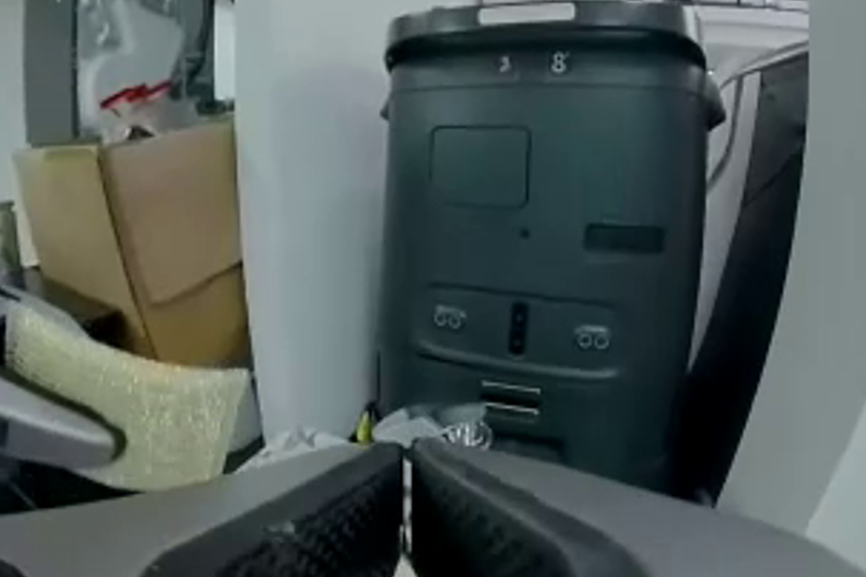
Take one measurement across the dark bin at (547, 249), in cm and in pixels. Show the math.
Real size: about 53.5 cm
Edge pixels: (383, 236), (700, 247)
Size in pixels = sqrt((700 - 383)^2 + (247 - 236)^2) = 317 px
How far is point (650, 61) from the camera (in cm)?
56.2
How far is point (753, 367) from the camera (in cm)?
65.1
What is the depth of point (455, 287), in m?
0.72
